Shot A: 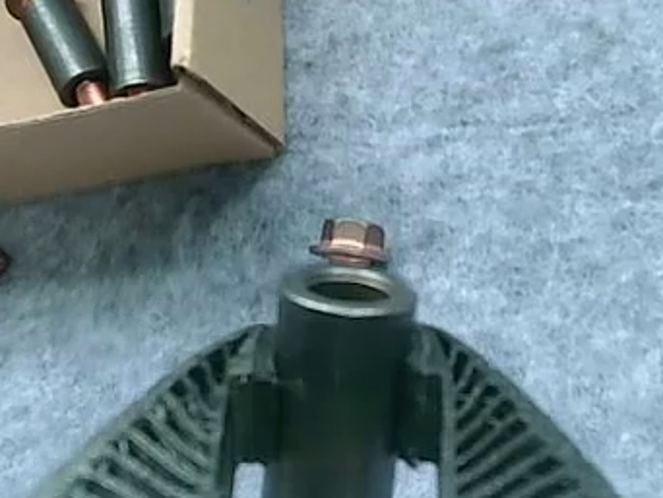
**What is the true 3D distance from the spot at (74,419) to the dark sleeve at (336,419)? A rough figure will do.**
around 16 centimetres

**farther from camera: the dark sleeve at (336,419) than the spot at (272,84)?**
no

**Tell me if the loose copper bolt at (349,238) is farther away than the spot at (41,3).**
no

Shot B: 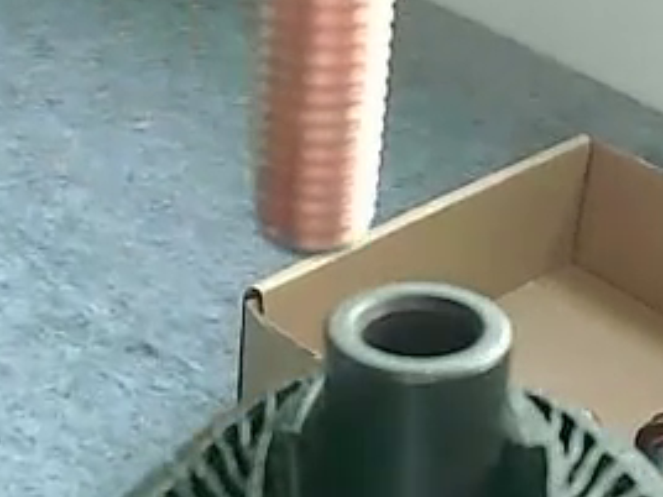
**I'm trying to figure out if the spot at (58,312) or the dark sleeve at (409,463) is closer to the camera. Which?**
the dark sleeve at (409,463)

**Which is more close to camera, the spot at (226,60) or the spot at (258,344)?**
the spot at (258,344)

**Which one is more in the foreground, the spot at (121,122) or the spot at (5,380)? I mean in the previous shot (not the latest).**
the spot at (121,122)

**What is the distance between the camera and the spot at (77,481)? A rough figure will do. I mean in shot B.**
around 30 centimetres

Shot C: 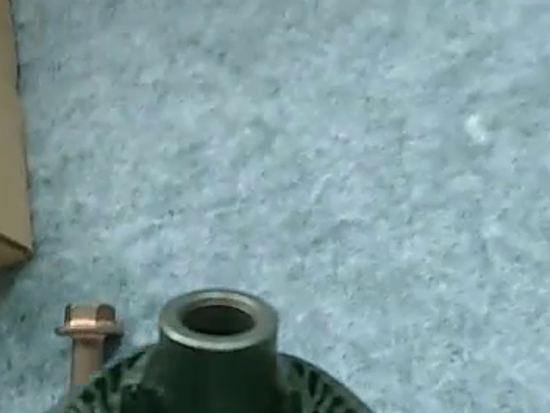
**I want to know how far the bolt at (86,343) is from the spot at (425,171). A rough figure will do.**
around 11 centimetres

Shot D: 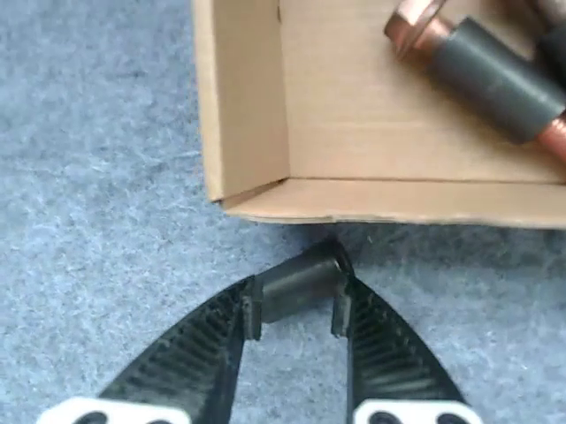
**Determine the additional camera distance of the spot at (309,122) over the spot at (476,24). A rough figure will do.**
around 3 centimetres

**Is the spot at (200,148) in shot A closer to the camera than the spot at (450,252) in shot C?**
no

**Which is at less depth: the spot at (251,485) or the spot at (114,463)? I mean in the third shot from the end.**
the spot at (251,485)

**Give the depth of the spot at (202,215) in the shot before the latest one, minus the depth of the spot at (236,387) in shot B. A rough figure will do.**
-8 centimetres

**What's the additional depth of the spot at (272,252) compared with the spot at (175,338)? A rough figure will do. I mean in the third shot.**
around 11 centimetres

